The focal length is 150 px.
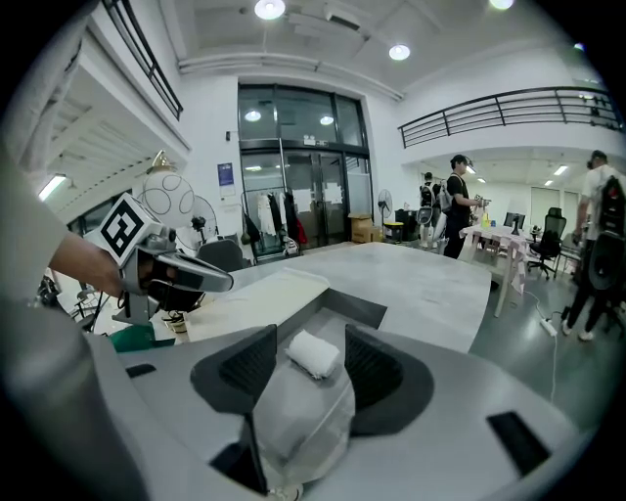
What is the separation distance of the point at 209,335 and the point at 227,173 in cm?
312.7

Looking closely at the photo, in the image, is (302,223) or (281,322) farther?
(302,223)

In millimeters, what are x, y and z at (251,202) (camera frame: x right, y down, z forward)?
(-1244, -1082, 2827)

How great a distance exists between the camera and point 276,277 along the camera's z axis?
329 millimetres

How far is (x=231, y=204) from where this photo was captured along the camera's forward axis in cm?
254.8

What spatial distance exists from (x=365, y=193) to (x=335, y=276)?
13.363 ft

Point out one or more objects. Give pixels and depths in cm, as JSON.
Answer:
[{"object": "roll", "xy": [314, 353], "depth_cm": 17.2}]

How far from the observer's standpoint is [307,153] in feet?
9.89

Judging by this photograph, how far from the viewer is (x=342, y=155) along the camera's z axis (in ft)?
10.81

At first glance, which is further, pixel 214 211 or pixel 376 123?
pixel 376 123

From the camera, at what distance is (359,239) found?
11.881ft

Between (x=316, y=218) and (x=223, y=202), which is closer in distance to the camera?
(x=223, y=202)

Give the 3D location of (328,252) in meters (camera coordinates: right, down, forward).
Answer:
(0.079, -0.008, 0.739)

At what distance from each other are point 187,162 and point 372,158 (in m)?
4.39

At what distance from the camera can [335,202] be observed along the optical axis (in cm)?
356.9

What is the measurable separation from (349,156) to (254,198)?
267.6 cm

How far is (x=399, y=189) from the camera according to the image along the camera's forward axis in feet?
12.79

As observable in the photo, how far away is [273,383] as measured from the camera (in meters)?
0.16
